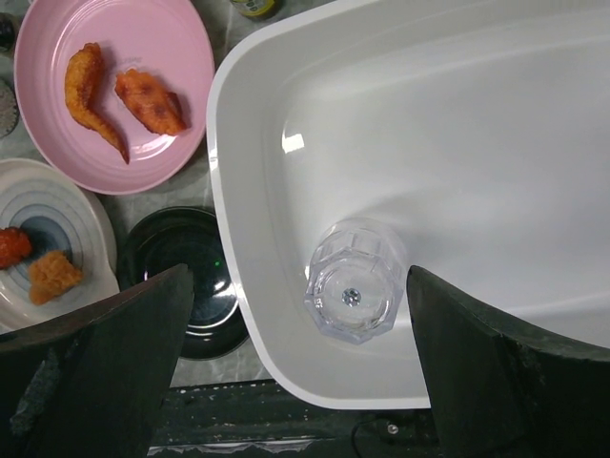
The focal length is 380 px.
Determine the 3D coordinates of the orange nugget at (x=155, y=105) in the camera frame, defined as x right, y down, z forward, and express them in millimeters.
(-137, -106, 326)

